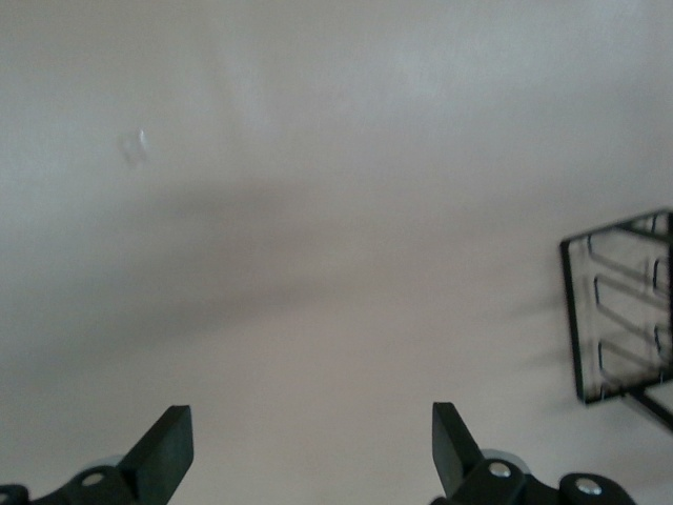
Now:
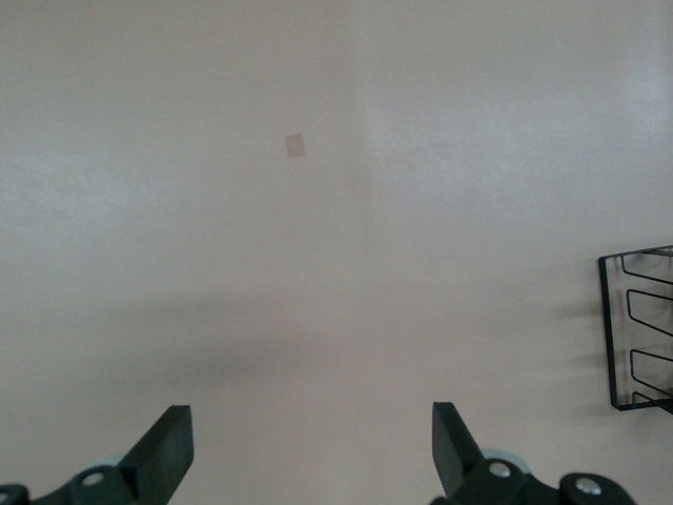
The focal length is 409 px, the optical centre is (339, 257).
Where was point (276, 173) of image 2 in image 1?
[122, 193]
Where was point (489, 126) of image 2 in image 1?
[407, 87]
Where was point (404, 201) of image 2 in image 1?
[305, 206]
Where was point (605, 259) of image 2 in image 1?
[567, 243]
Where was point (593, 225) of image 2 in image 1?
[552, 202]
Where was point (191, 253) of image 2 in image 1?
[37, 312]
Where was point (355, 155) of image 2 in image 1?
[227, 153]
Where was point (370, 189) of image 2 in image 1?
[257, 198]
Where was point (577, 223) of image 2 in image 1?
[533, 203]
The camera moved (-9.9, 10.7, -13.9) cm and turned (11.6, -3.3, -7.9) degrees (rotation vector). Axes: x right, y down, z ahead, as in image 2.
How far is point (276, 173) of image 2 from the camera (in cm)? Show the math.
In image 1: (122, 193)
Lens distortion: small
Without the rotation = (122, 193) rotated by (-11.6, 3.3, 7.9) degrees = (159, 250)
Disparity in x = 159 - 276 = -117 px
Pixels from centre = 159 - 339 = -180 px
Depth = (focal length · move right - pixels from centre · move ahead) / disparity = (409 · (-9.9) - (-180) · (-13.9)) / (-117) = (-4049.1 - 2502) / (-117) = -6551.1 / (-117) = 56.0 cm
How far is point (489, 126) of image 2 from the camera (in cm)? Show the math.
In image 1: (407, 87)
Lens distortion: small
Without the rotation = (407, 87) rotated by (-11.6, 3.3, 7.9) degrees = (443, 188)
Disparity in y = 188 - 126 = 62 px
Pixels from centre = 188 - 257 = -69 px
Depth = (focal length · move down - pixels from centre · move ahead) / disparity = (409 · 10.7 - (-69) · (-13.9)) / 62 = (4376.3 - 959.1) / 62 = 3417.2 / 62 = 55.1 cm
